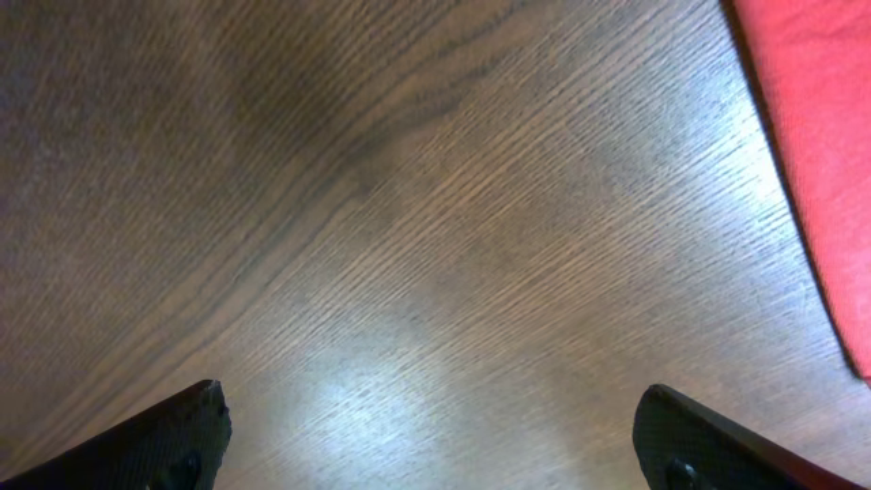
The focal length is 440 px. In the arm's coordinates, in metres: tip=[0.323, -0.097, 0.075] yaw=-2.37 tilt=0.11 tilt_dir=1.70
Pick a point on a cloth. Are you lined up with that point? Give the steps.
Cloth: at (809, 34)
Where the gripper would land: (447, 224)
Gap right in the image ≈ 0.102 m
Gap up in the image ≈ 0.067 m
Image right, in the arm's axes = (cos(yaw), sin(yaw)) = (cos(-2.37), sin(-2.37)) = (-0.717, -0.697)
Image up, in the arm's axes = (-sin(yaw), cos(yaw)) = (0.697, -0.717)
Move = gap right × image right + gap up × image up = 0.102 × (-0.717, -0.697) + 0.067 × (0.697, -0.717) = (-0.026, -0.119) m
Target = tip + move = (0.323, -0.097) + (-0.026, -0.119) = (0.297, -0.216) m
Distance to move = √((-0.026)² + (-0.119)²) = 0.122 m
Lined up (within 0.02 m)? 0.122 ≥ 0.02, so no
